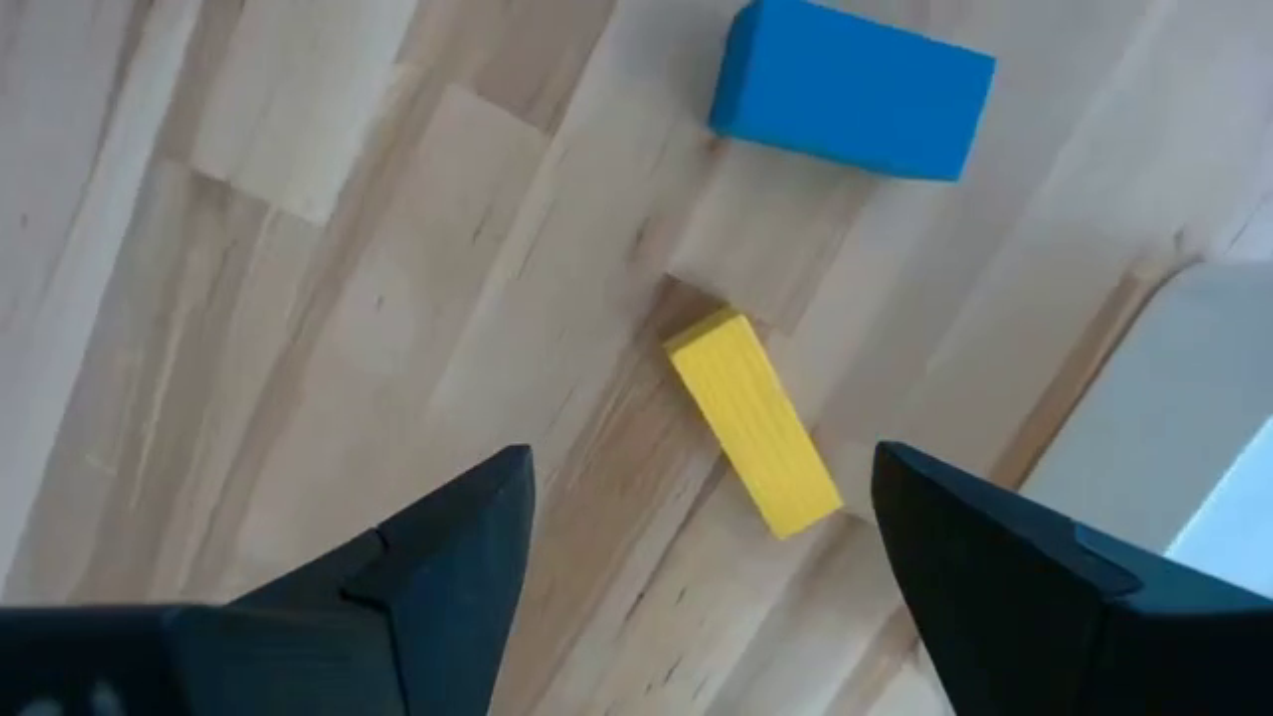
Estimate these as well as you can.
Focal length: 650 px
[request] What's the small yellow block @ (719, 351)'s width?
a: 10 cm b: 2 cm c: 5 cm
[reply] b
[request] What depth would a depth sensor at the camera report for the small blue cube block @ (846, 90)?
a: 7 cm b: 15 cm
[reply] b
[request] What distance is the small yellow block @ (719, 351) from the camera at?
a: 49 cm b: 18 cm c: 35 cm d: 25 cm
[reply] b
